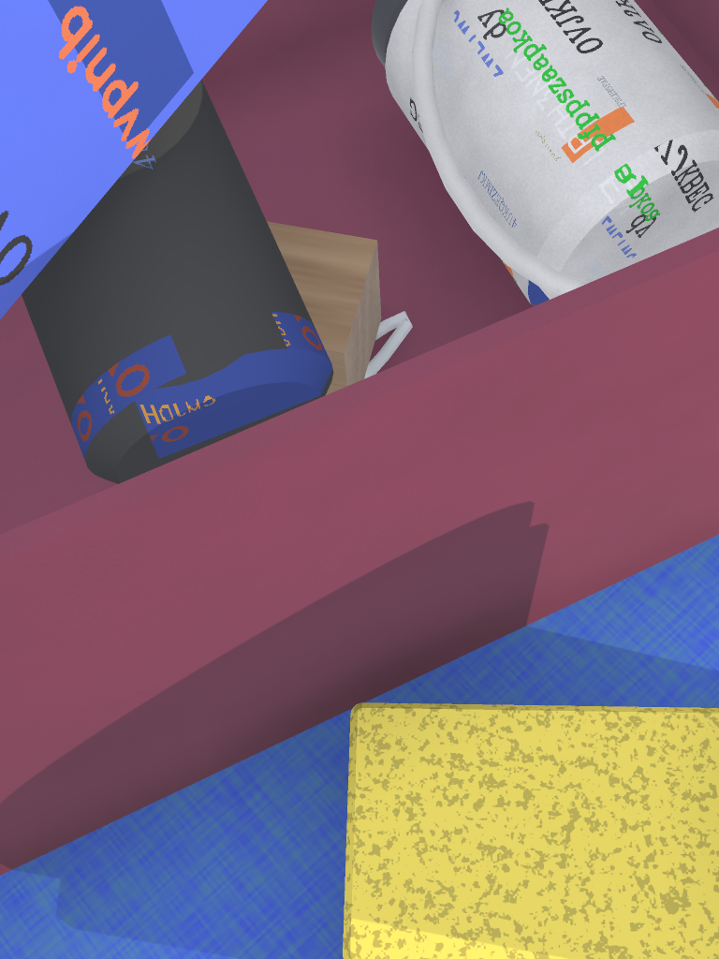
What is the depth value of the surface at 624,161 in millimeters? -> 338 mm
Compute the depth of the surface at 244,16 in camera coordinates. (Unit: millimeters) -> 296 mm
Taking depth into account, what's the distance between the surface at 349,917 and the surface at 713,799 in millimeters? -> 98 mm
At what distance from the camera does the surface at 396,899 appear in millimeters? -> 300 mm
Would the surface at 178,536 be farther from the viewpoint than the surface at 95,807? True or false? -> false
